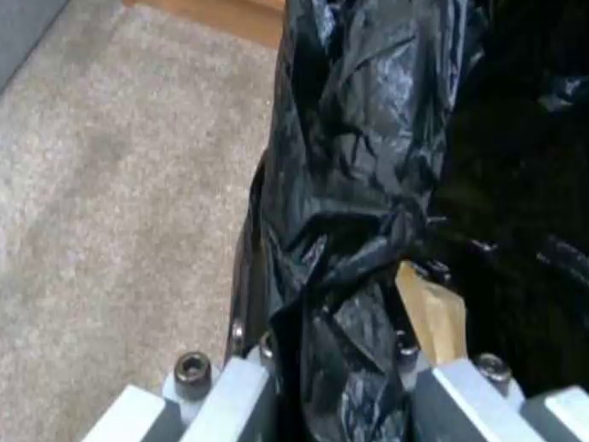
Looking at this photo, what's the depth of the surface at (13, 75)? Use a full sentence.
Seen from the camera, the surface at (13, 75) lies at a depth of 0.517 metres.
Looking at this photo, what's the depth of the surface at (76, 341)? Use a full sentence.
Seen from the camera, the surface at (76, 341) lies at a depth of 0.378 metres.
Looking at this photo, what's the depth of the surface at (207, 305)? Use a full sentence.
Seen from the camera, the surface at (207, 305) lies at a depth of 0.414 metres.
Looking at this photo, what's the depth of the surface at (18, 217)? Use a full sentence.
Seen from the camera, the surface at (18, 217) lies at a depth of 0.431 metres.
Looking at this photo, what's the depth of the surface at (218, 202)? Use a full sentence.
Seen from the camera, the surface at (218, 202) lies at a depth of 0.474 metres.
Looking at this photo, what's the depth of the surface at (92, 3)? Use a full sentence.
Seen from the camera, the surface at (92, 3) lies at a depth of 0.607 metres.
